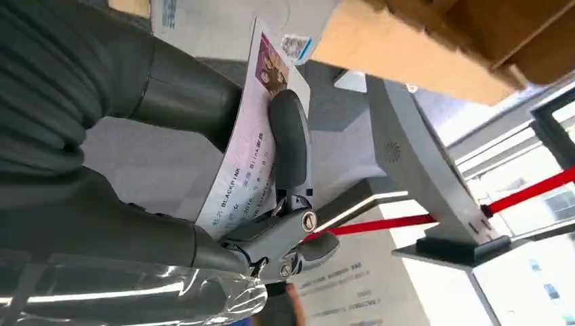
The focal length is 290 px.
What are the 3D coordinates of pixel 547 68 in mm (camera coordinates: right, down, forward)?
(155, -57, 173)

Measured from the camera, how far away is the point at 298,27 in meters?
0.222

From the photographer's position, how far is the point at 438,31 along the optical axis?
16.8 cm

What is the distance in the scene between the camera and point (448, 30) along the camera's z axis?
177 millimetres

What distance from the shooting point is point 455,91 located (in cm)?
45.5

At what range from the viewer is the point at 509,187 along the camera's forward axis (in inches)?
112.96

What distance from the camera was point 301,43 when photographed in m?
0.236

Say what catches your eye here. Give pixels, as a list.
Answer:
- card [254,156]

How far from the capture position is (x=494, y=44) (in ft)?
0.561

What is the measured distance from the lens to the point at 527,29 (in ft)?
0.522
